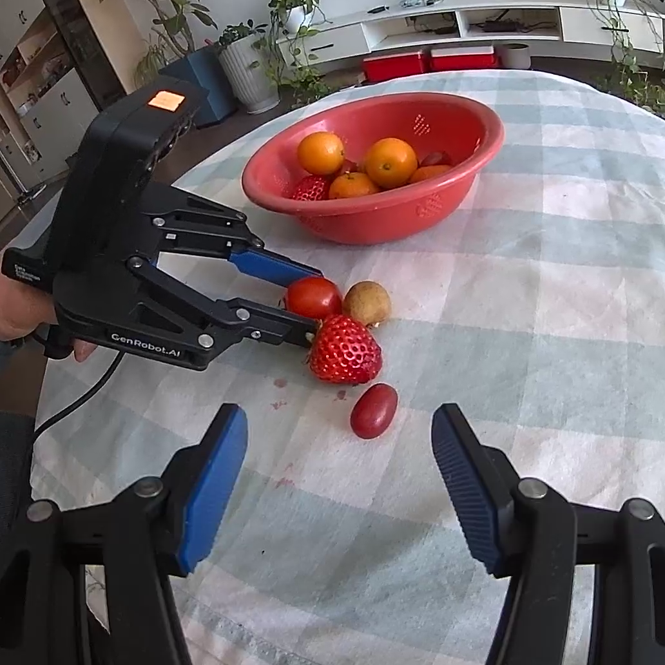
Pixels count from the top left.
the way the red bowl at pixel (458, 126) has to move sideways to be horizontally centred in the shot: left.
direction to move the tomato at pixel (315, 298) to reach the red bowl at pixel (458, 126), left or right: right
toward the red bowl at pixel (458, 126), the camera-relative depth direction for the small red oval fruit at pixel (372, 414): farther
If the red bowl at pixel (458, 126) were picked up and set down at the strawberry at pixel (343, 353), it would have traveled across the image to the left.
